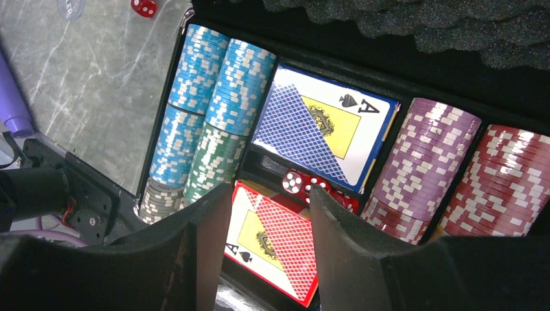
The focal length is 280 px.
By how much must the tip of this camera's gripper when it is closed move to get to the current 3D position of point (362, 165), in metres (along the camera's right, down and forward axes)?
(0.061, -0.011, 0.039)

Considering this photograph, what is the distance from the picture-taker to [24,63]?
1.351 ft

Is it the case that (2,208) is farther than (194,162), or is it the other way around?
(2,208)

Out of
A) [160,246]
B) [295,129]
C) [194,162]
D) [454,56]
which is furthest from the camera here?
[194,162]

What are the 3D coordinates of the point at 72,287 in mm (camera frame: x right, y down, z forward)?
(-31, 20, 42)

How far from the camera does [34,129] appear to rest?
41.1 centimetres

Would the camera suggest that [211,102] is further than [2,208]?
No

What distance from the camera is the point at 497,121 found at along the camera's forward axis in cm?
15.4

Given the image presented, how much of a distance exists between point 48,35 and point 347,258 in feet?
1.637

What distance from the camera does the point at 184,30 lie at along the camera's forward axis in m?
0.244

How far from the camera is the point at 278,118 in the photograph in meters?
0.212

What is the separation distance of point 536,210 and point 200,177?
0.215 metres

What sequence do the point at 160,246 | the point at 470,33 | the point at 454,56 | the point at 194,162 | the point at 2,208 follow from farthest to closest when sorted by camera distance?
the point at 2,208 → the point at 194,162 → the point at 454,56 → the point at 470,33 → the point at 160,246

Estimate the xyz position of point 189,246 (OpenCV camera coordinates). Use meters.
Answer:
(-0.027, 0.028, 0.084)

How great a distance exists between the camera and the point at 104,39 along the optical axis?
338mm

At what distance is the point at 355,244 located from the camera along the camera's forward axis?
0.070 meters

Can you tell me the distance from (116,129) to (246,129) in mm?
205

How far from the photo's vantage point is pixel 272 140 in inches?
8.47

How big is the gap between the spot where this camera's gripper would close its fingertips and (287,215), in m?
0.071

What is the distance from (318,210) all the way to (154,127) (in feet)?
0.679

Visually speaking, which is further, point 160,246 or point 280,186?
point 280,186

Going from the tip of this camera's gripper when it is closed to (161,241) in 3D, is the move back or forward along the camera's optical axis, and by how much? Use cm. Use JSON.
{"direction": "back", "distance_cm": 7.7}

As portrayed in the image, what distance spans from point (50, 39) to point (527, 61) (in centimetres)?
51.5

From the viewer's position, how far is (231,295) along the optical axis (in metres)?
0.265

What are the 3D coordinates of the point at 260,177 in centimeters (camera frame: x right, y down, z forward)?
(-1.6, 1.9, 23.6)

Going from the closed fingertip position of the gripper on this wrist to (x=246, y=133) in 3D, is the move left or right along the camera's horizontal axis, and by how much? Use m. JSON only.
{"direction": "left", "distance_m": 0.021}

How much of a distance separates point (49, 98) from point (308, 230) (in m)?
0.413
